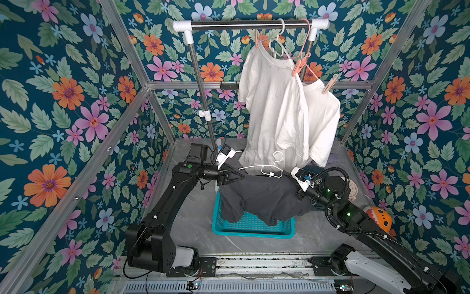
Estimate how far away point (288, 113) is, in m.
0.659
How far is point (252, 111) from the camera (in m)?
0.896
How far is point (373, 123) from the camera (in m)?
0.983
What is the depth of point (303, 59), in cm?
54.0
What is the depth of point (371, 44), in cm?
81.7
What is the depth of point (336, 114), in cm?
60.6
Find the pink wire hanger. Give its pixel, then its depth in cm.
(305, 57), 53.6 cm
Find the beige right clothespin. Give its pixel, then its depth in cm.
(333, 80), 56.8 cm
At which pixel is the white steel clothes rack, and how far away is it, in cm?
(205, 115), 77.8 cm
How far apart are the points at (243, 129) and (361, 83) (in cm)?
71.7
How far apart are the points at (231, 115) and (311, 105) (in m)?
0.571
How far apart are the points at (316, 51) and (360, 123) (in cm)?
53.3
